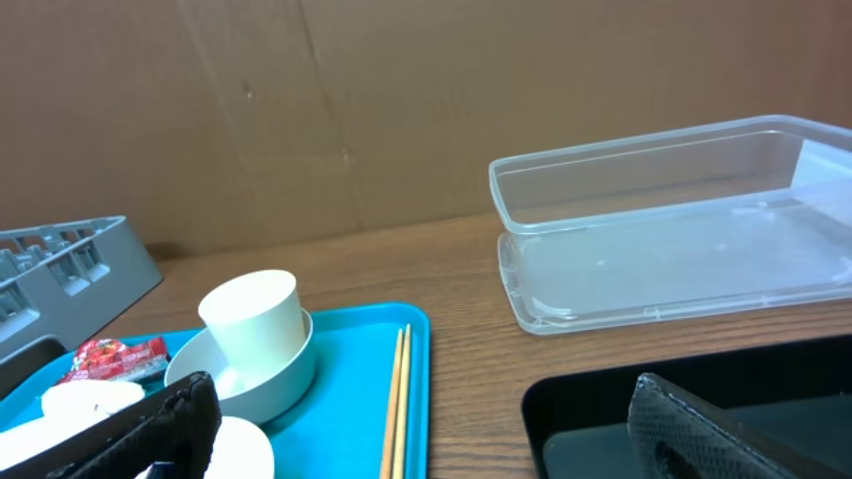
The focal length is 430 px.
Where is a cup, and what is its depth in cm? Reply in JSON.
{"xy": [249, 310], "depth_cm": 34.2}
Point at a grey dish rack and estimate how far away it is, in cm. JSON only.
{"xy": [77, 268], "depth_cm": 51.6}
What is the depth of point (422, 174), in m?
0.610
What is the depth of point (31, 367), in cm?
45.5
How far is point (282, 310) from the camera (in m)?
0.332
